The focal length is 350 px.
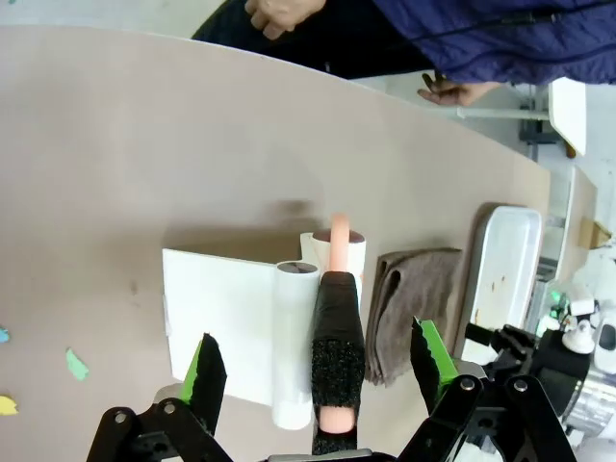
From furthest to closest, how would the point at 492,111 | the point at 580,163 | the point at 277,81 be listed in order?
the point at 580,163
the point at 492,111
the point at 277,81

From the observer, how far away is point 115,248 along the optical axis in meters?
0.20

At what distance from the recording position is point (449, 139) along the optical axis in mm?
408

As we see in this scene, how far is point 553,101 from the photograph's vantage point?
2.413ft

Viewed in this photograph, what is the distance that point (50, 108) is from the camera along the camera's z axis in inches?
6.10

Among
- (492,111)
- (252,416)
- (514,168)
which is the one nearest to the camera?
(252,416)

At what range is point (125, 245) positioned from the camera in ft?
0.68

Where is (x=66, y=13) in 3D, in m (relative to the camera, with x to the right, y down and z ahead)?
(-0.702, -0.666, 0.632)

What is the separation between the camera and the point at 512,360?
0.32 metres

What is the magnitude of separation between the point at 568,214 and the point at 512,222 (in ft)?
4.28

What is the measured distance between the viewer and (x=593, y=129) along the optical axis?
2.62m

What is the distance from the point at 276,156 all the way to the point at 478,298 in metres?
0.46

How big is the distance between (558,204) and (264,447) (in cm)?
384.5

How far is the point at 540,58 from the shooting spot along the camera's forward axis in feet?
0.94

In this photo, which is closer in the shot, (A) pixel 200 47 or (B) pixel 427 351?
(B) pixel 427 351

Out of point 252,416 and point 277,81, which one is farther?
point 252,416

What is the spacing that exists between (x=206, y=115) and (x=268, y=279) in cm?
12.2

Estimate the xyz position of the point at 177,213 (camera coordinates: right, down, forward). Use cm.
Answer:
(-9.4, -2.5, 22.4)

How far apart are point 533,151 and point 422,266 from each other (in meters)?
3.75

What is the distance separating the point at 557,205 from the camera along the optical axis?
9.998 ft

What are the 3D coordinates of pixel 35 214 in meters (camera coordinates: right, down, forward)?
(-0.171, -0.021, 0.164)

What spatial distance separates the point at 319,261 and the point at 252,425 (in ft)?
0.59

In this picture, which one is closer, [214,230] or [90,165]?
[90,165]
